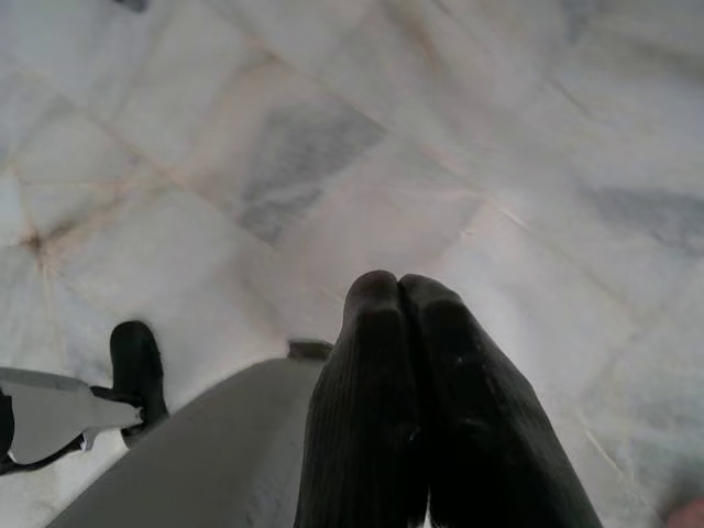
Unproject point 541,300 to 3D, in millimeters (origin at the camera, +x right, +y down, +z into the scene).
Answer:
(270, 55, 637)

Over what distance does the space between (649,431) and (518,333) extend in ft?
0.72

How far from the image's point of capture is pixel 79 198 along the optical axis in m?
0.71

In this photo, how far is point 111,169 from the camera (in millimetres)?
713

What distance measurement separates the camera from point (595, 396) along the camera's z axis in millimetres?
624

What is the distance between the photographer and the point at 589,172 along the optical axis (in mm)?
638

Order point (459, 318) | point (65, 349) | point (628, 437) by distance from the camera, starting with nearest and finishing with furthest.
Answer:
1. point (459, 318)
2. point (628, 437)
3. point (65, 349)

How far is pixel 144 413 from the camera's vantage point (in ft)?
2.02

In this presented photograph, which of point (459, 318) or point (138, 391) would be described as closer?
point (459, 318)

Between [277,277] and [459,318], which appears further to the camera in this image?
[277,277]

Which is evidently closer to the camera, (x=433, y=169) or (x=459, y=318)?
(x=459, y=318)

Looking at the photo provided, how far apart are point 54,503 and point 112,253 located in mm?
400

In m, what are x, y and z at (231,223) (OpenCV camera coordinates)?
(-0.190, -0.059, 0.685)

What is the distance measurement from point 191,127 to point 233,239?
0.644ft

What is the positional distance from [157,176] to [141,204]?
51mm

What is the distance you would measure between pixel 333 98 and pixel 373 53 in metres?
0.09

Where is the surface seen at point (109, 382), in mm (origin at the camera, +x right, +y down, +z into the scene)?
(-381, 186, 685)

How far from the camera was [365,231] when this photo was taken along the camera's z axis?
663 mm

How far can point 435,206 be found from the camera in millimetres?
655

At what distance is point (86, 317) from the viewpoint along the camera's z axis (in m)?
0.70

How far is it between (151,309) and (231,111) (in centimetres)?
33.5

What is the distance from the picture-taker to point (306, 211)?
2.214ft

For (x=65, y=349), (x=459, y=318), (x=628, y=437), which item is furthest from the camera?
(x=65, y=349)
